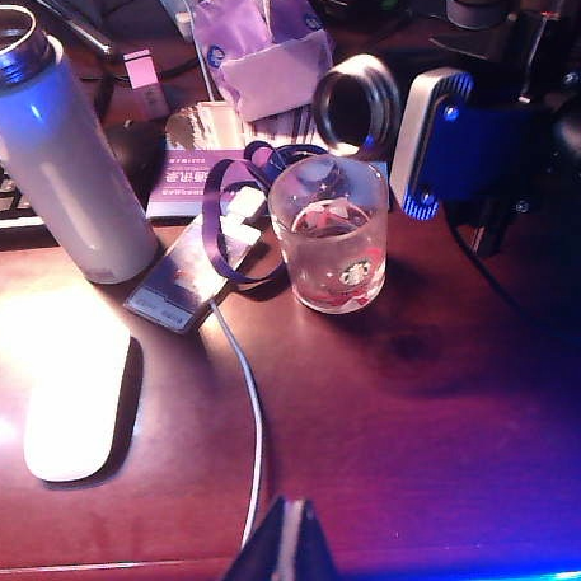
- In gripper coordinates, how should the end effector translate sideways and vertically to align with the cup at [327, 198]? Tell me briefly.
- Go 0.7 cm left and 6.1 cm down.
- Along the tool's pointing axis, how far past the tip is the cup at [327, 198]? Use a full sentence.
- Measured along the approach axis, the fingertips are short of the cup at [327, 198] by 29.7 cm.
